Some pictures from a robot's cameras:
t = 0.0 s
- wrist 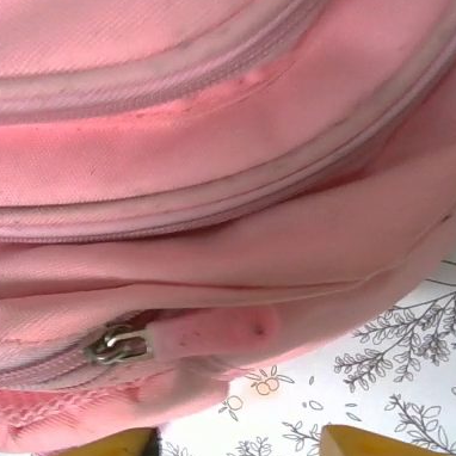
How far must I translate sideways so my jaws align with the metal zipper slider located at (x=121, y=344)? left by 28 millimeters
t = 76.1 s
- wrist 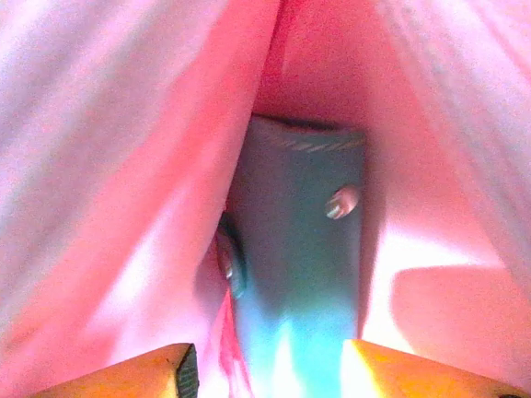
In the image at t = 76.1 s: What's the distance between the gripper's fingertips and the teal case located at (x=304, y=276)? ~23 millimeters
